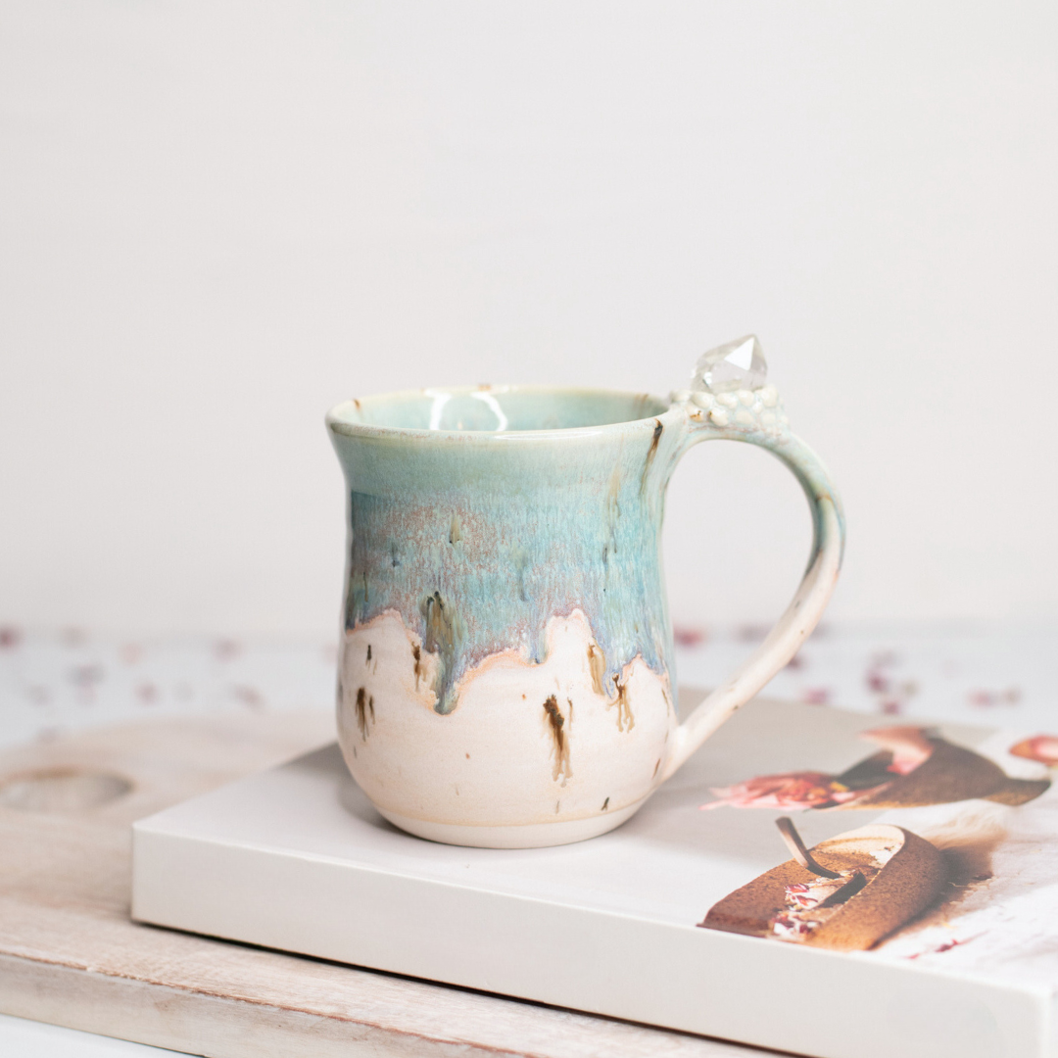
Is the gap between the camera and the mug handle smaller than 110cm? Yes.
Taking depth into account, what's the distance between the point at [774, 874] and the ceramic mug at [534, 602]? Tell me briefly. Just about 8.6cm.
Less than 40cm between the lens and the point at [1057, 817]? No.
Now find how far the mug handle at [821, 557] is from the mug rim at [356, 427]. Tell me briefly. 12.3cm
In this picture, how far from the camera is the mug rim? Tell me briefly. The camera is 46.8cm from the mug rim.
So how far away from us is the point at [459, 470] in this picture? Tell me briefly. That's 46.0cm.
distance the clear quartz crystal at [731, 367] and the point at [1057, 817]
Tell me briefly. roughly 14.3cm
